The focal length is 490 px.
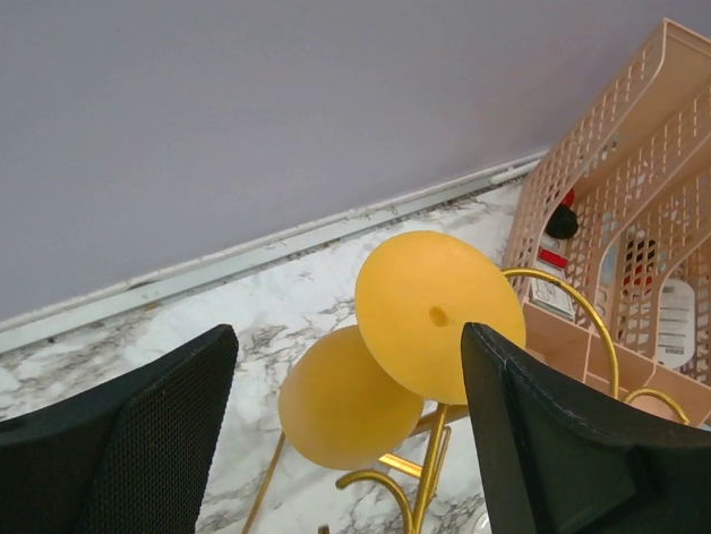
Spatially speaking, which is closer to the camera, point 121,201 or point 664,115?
point 121,201

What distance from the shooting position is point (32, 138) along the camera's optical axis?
1.039 ft

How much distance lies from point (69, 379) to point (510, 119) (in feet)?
1.87

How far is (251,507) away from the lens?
1.491 feet

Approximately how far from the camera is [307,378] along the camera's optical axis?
0.28m

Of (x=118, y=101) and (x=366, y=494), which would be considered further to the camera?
(x=366, y=494)

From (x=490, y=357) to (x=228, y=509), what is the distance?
420mm

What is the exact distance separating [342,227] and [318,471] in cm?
28.4

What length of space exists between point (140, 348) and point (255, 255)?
0.16 m

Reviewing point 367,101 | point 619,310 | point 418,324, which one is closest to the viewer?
point 418,324

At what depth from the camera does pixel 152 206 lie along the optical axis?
17.18 inches

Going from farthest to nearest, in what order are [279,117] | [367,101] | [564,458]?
[367,101] → [279,117] → [564,458]

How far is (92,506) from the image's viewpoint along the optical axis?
0.233 feet

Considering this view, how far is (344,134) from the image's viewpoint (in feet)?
1.56

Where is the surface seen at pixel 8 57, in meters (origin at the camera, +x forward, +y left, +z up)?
(0.264, 0.184, 0.111)

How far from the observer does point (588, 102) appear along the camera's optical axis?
680 mm

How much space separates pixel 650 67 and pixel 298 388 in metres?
0.46

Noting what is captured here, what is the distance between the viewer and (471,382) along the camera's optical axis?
0.13 m

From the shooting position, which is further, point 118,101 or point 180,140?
point 180,140

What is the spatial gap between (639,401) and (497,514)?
546 millimetres

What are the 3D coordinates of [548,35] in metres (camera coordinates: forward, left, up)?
(0.485, -0.194, 0.232)

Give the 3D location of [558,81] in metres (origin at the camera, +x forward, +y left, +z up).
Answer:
(0.584, -0.246, 0.225)

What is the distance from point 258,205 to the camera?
1.709 feet
